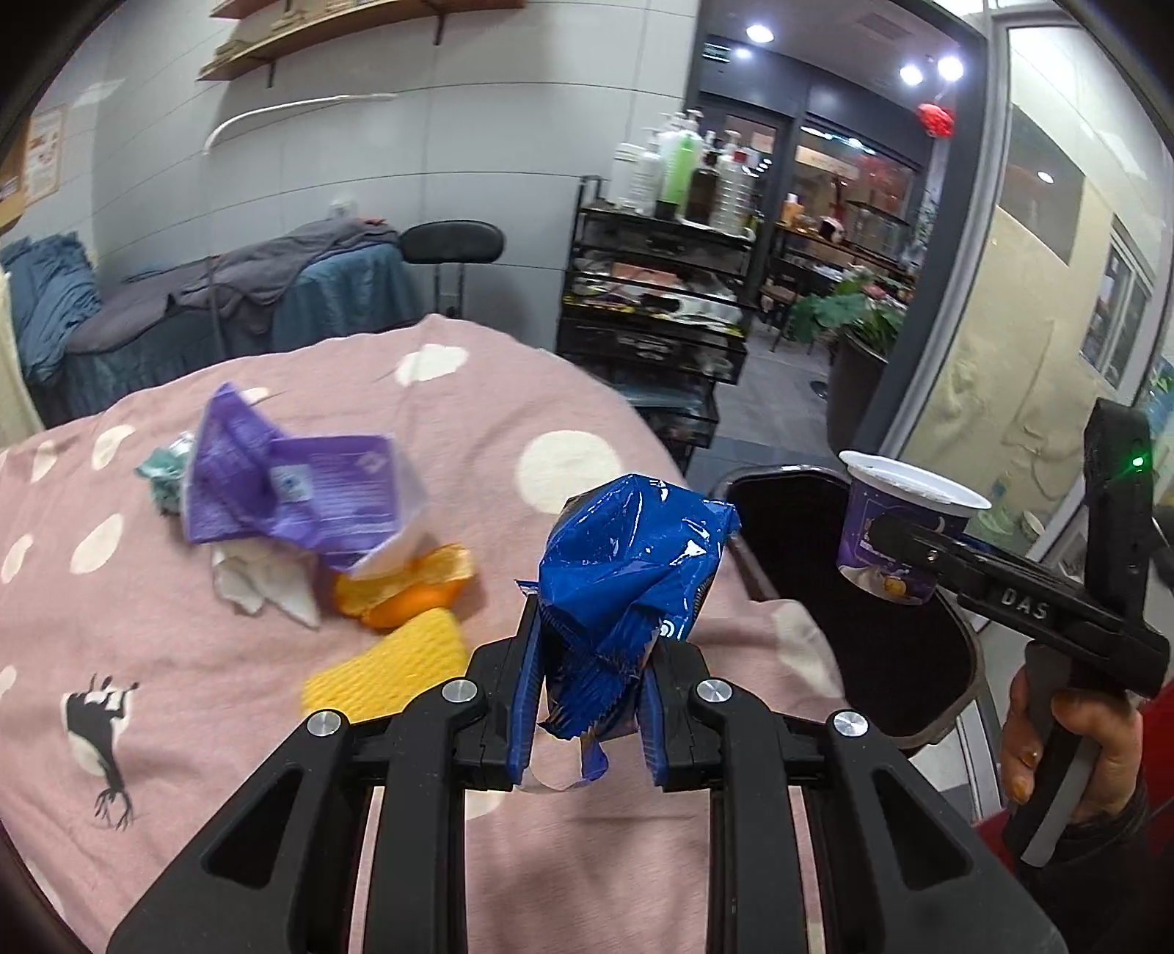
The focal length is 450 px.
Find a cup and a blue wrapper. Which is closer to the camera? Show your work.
Cup: at (931, 501), depth ~ 15.6 cm
Blue wrapper: at (625, 571), depth ~ 10.0 cm
Compare the depths: 10.0 < 15.6
Closer to the camera: blue wrapper
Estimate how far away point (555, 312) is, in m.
1.321
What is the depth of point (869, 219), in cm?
316.6
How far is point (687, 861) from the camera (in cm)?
11.2
